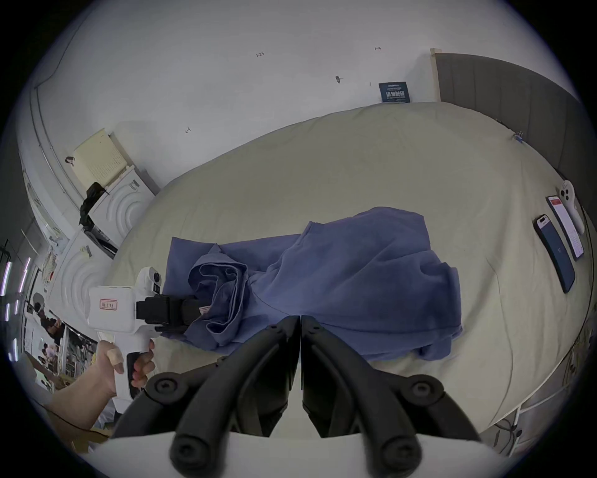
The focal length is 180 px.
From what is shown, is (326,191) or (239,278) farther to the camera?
(326,191)

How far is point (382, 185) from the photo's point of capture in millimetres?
280

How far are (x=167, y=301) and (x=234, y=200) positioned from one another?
305 millimetres

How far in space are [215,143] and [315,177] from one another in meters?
0.961

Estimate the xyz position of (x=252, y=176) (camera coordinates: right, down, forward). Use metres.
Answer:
(-0.137, -0.184, 0.485)

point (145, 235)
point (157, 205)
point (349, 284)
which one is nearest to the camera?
point (349, 284)

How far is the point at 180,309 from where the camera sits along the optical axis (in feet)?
0.627

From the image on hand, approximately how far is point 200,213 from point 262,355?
1.616 feet

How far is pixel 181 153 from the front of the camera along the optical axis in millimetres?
992

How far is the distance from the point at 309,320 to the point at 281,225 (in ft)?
0.727

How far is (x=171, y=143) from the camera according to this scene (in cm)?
92.3

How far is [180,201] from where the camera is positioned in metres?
0.618

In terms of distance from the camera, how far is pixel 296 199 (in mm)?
336

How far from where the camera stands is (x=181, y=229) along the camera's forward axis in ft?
1.455

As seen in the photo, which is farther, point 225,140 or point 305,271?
point 225,140

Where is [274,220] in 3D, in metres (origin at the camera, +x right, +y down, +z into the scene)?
(-0.044, -0.034, 0.317)

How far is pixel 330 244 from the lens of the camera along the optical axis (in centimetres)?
19.5

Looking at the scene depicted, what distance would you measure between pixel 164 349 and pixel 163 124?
133.9cm

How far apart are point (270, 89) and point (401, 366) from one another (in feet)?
3.731

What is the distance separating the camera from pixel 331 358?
62 millimetres

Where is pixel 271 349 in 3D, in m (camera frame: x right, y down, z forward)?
(-0.012, 0.049, 0.068)

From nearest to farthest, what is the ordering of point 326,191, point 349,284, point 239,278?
point 349,284 → point 239,278 → point 326,191

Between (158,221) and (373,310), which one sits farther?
(158,221)
